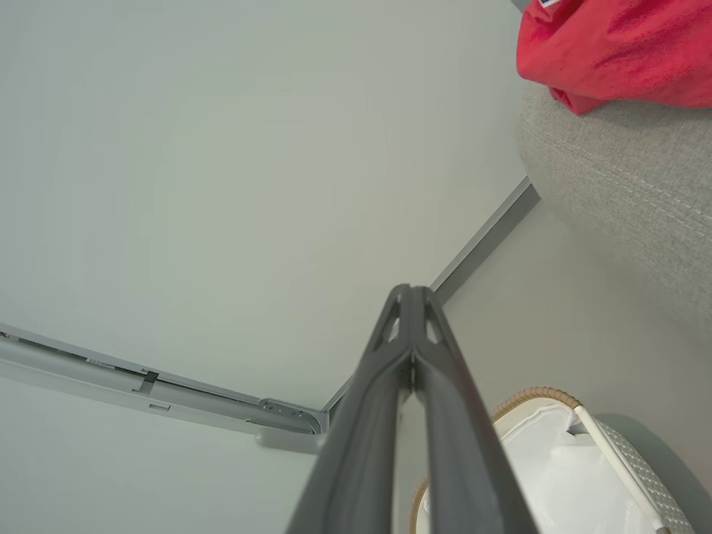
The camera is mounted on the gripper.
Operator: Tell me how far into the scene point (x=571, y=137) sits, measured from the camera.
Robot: 25.5 cm
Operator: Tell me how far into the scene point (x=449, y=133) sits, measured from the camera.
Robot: 61.8 cm
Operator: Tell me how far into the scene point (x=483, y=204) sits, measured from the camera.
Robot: 69.7 cm
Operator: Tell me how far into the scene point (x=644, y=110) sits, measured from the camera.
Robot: 19.1 cm
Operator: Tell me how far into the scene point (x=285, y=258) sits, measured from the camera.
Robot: 73.0 cm
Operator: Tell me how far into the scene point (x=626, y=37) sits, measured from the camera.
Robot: 15.9 cm
